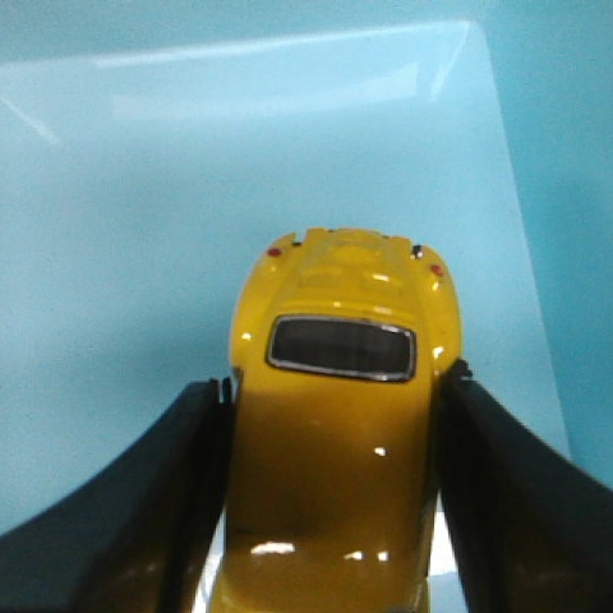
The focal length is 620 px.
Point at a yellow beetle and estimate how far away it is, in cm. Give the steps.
Location: (346, 331)
Endpoints: (238, 417), (430, 432)
Size in pixels = sqrt((430 - 238)**2 + (432 - 417)**2) = 193 px
Real size ~ 3.5 cm
Depth = focal length * real size / size in pixels = 620 * 3.5 / 193 = 11.2 cm
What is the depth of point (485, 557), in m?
0.093
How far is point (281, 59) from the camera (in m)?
0.271
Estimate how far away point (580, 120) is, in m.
0.211
